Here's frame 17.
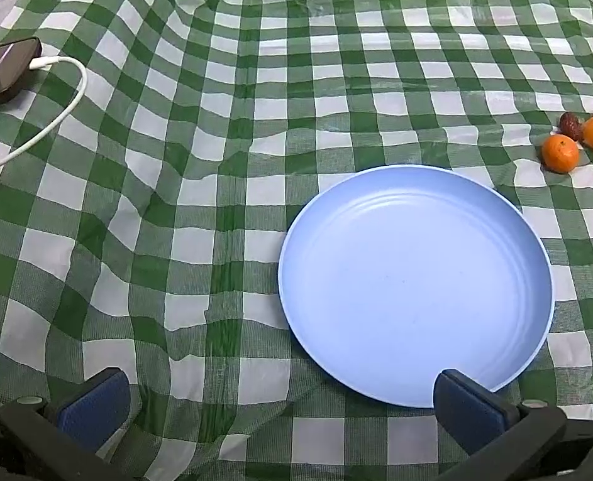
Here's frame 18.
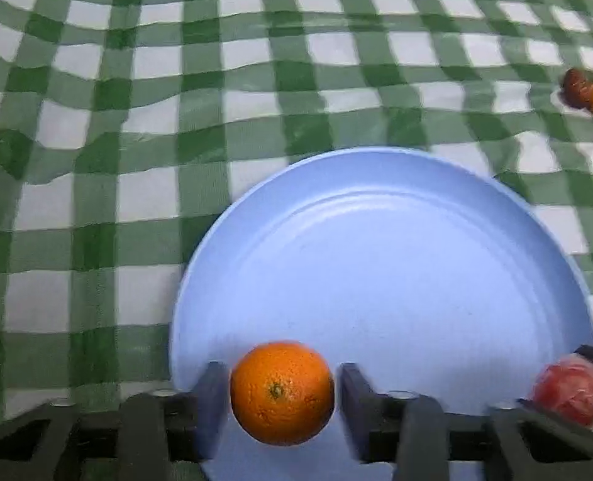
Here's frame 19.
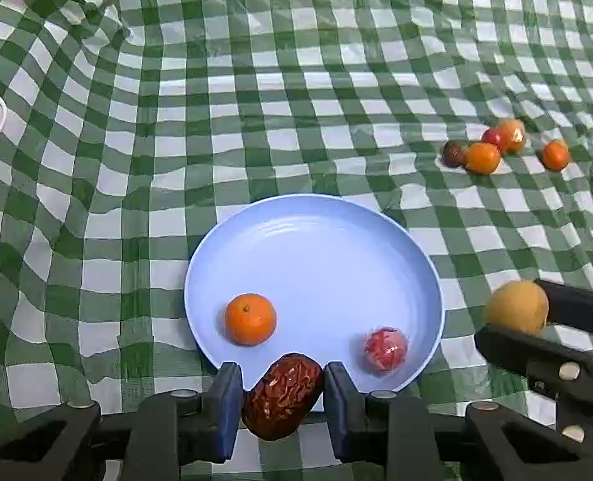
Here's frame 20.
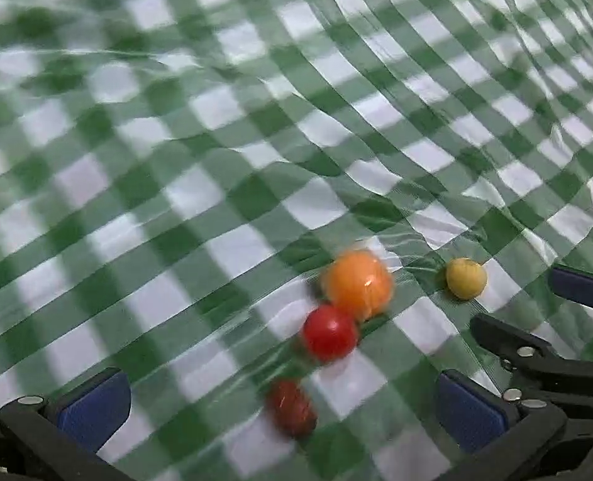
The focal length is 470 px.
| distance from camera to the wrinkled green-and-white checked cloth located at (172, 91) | 34.1 centimeters |
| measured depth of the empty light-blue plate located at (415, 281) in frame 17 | 33.6 centimeters |
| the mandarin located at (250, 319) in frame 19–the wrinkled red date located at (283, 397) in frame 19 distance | 19.6 centimeters |
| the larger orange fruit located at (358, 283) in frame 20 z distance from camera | 25.2 centimeters |
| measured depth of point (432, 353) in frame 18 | 20.8 centimeters |
